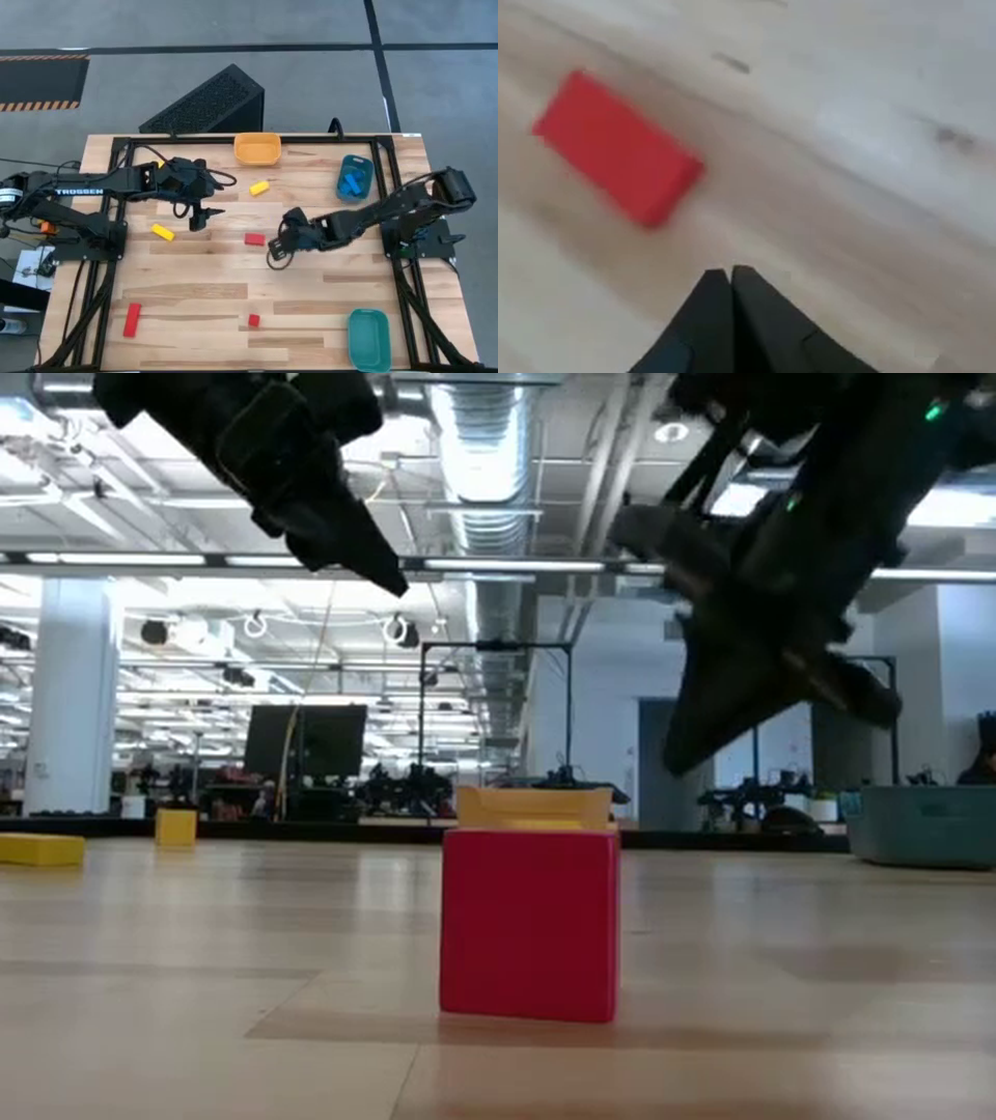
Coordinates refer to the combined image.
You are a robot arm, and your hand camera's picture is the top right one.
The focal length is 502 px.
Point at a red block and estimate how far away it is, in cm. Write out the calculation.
Position in the image: (618, 168)
Opposite edges: (590, 182), (642, 116)
Size in pixels = √((642 - 590)² + (182 - 116)²) = 84 px
Real size ≈ 3.0 cm
Distance from the camera = focal length × real size / size in pixels = 502 × 3.0 / 84 = 17.9 cm
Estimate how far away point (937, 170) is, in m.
0.156
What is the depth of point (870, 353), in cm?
15.5
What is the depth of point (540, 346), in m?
0.196
